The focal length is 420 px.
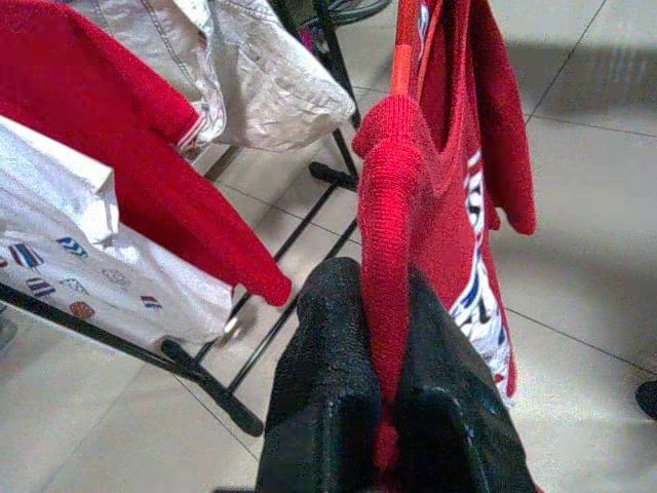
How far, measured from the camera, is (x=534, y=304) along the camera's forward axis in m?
0.87

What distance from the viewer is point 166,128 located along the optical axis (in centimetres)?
56.0

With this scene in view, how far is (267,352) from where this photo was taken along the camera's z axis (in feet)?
3.40

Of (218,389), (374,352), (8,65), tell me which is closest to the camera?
(374,352)

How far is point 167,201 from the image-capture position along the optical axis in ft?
2.17

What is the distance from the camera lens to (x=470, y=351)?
0.07 metres

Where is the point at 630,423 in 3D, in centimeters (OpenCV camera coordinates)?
(51.1, 29.5, 71.4)

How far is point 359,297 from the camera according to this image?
69mm

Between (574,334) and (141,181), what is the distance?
83.2 centimetres

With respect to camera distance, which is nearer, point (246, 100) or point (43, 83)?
point (43, 83)

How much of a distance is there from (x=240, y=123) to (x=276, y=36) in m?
0.19

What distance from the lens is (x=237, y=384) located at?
3.357ft

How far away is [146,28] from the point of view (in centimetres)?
61.7

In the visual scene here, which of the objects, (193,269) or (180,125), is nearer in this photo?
(180,125)

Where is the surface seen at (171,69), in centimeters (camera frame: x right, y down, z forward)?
(-25.6, -29.0, 65.7)

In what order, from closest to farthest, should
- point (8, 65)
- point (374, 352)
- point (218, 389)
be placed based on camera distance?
point (374, 352), point (8, 65), point (218, 389)

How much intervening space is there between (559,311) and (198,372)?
837 mm

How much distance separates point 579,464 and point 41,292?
935 mm

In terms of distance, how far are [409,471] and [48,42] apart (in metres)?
0.60

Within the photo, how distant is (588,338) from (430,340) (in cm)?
89.9

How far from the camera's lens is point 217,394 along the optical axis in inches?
39.60

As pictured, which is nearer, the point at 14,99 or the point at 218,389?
the point at 14,99

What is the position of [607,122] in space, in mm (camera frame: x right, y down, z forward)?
(682, -320, 1027)
